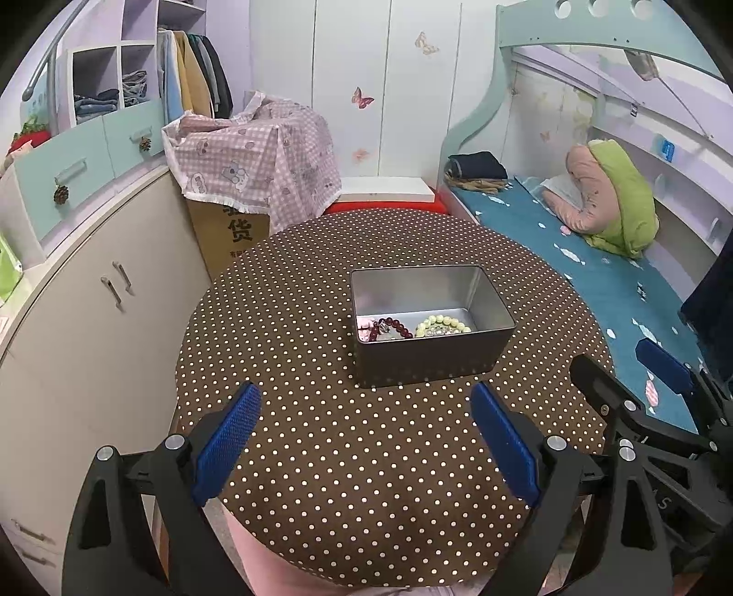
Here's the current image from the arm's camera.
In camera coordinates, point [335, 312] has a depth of 0.33 meters.
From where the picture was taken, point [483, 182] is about 1.37 meters away.
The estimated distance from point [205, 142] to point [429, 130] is 1.25 meters.
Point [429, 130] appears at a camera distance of 1.43 meters.
